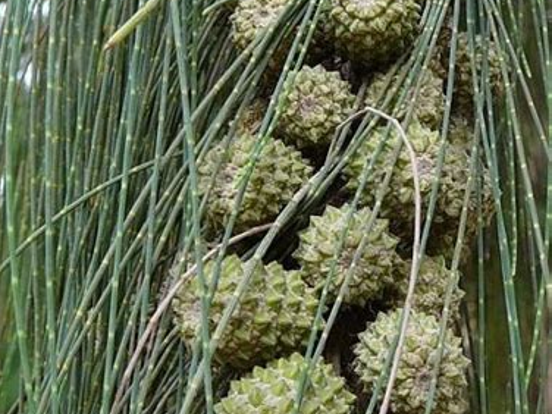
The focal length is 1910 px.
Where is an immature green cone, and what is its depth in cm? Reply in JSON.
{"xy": [253, 314], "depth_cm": 23.7}
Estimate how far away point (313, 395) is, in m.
0.23
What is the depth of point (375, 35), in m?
0.26
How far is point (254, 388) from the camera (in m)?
0.23
